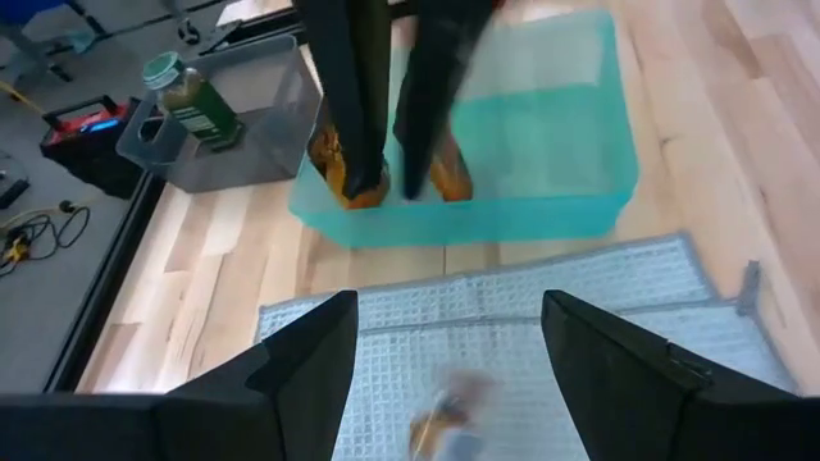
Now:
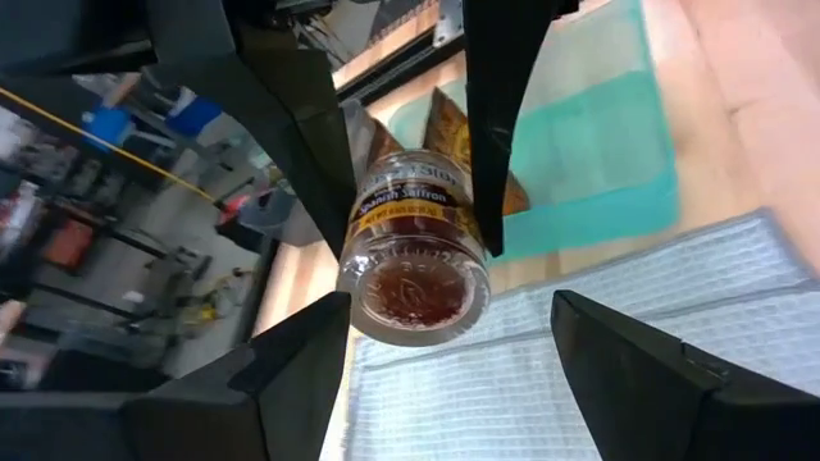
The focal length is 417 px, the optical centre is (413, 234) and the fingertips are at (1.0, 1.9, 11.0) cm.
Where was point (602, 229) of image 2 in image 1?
[544, 229]
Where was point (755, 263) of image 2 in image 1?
[674, 277]
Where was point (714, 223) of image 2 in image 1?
[643, 238]
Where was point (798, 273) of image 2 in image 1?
[706, 290]
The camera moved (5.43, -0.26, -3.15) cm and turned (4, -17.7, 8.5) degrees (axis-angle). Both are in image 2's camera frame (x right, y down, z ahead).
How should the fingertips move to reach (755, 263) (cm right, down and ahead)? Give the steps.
Same point in image 1: (674, 277)
Lens distortion: small
Without the rotation = (674, 277) rotated by (-4, 17.7, -8.5) degrees = (916, 262)
Parallax in x = 916 - 755 = 161 px
Pixels from centre = 916 - 413 = 503 px
Depth = (focal length · move right - pixels from centre · move ahead) / parallax = (417 · 5.43 - 503 · (-3.15)) / 161 = (2264.31 - (-1584.45)) / 161 = 3848.76 / 161 = 23.9 cm
Right of the camera ≈ 19.9 cm
Down from the camera ≈ 1.7 cm
Offset = (right, down, depth) - fingertips = (19.9, 1.7, 23.9) - (1.0, 1.9, 11.0) = (18.9, -0.2, 12.9) cm
Between the fingers? no
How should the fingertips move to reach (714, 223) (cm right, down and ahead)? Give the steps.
Same point in image 1: (643, 238)
Lens distortion: small
Without the rotation = (643, 238) rotated by (-4, 17.7, -8.5) degrees = (853, 218)
Parallax in x = 853 - 714 = 139 px
Pixels from centre = 853 - 413 = 440 px
Depth = (focal length · move right - pixels from centre · move ahead) / parallax = (417 · 5.43 - 440 · (-3.15)) / 139 = (2264.31 - (-1386)) / 139 = 3650.31 / 139 = 26.3 cm
Right of the camera ≈ 19.2 cm
Down from the camera ≈ -0.7 cm
Offset = (right, down, depth) - fingertips = (19.2, -0.7, 26.3) - (1.0, 1.9, 11.0) = (18.2, -2.6, 15.3) cm
Between the fingers? no
